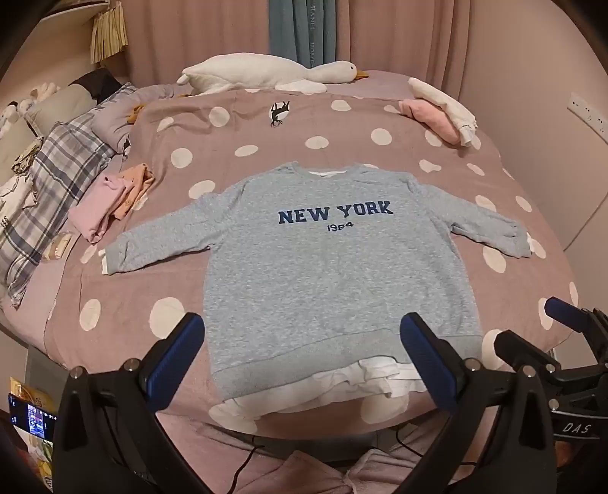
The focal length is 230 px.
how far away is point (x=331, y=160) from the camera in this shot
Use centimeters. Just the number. 56.6
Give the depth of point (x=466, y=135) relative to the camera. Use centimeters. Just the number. 53.7
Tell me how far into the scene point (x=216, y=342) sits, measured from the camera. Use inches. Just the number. 10.8
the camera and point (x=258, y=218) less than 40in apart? yes
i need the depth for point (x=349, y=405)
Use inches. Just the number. 9.4
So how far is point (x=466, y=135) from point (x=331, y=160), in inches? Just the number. 18.1
